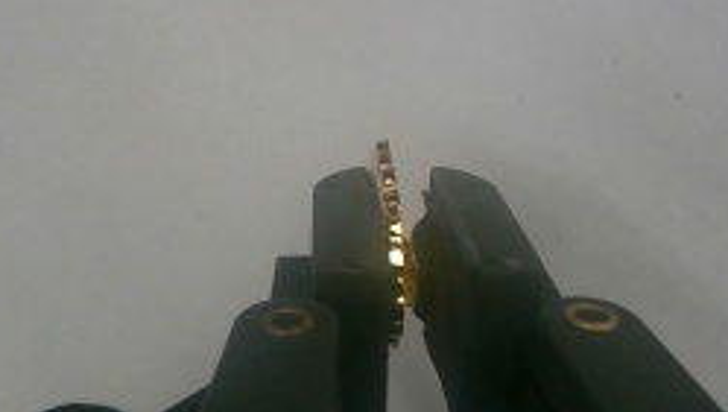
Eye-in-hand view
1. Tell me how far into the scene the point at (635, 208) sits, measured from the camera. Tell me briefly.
It's 0.133 metres away.
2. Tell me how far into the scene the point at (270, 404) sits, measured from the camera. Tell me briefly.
It's 0.060 metres away.
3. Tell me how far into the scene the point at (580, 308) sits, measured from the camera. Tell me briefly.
It's 0.074 metres away.
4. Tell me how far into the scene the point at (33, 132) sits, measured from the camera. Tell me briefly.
It's 0.175 metres away.
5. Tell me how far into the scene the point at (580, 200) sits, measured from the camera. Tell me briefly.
It's 0.136 metres away.
